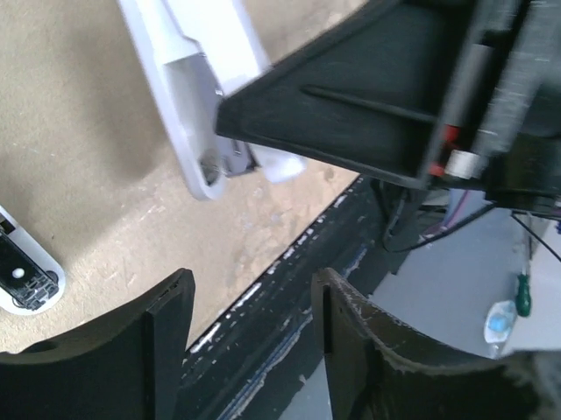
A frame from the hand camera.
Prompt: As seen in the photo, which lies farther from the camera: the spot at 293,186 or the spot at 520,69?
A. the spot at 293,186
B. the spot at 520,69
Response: A

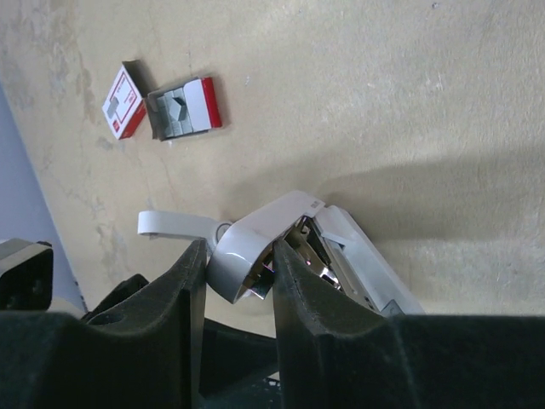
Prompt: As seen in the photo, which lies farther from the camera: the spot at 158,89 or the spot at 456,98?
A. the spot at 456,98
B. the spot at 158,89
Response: B

